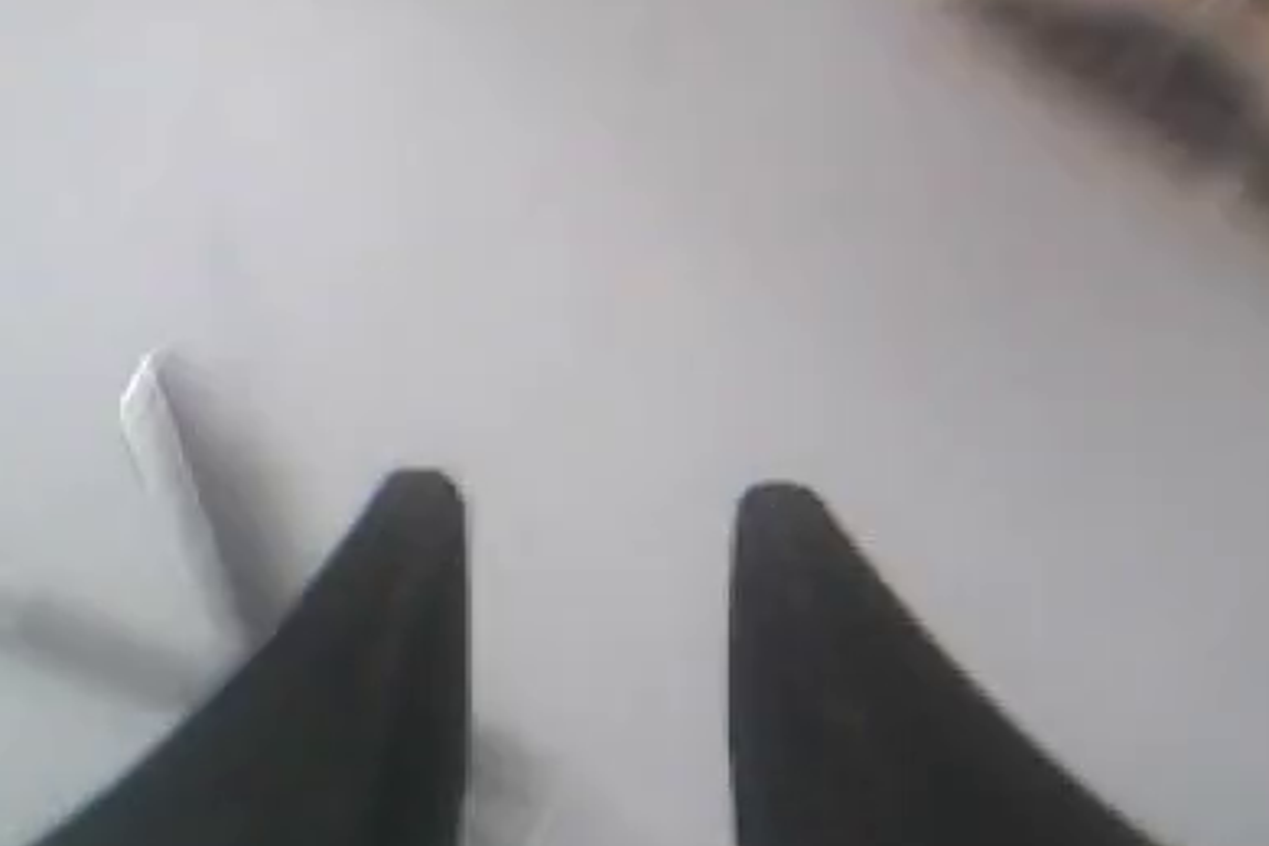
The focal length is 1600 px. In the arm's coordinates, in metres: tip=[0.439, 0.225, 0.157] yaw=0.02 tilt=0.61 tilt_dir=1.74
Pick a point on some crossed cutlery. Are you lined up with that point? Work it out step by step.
Crossed cutlery: at (1, 574)
Where the gripper would land if lowered straight down: (680, 647)
Offset right in the picture ≈ -0.116 m
Offset up in the picture ≈ 0.010 m
Picture right, in the arm's axes = (cos(yaw), sin(yaw)) = (cos(0.02), sin(0.02)) = (1.000, 0.020)
Picture up, in the arm's axes = (-sin(yaw), cos(yaw)) = (-0.020, 1.000)
Move = offset right · picture right + offset up · picture up = -0.116 · (1.000, 0.020) + 0.010 · (-0.020, 1.000) = (-0.116, 0.008) m
New position = tip + move = (0.439, 0.225) + (-0.116, 0.008) = (0.323, 0.233) m
Distance to move = √((-0.116)² + 0.008²) = 0.116 m
Lined up (within 0.02 m)? 0.116 ≥ 0.02, so no
